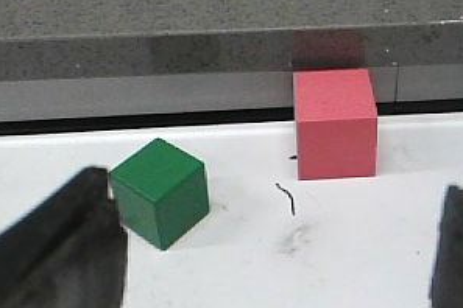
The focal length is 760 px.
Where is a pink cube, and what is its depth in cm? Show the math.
Position in the image: (332, 98)
Edges: (333, 71), (339, 177)
Span in pixels = sqrt((339 - 333)**2 + (177 - 71)**2) = 106 px
Real span ~ 8.0 cm
Distance = focal length * real span / span in pixels = 760 * 8.0 / 106 = 57.4 cm
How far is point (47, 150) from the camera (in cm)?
61.7
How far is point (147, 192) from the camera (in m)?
0.51
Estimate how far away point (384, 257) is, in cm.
52.1
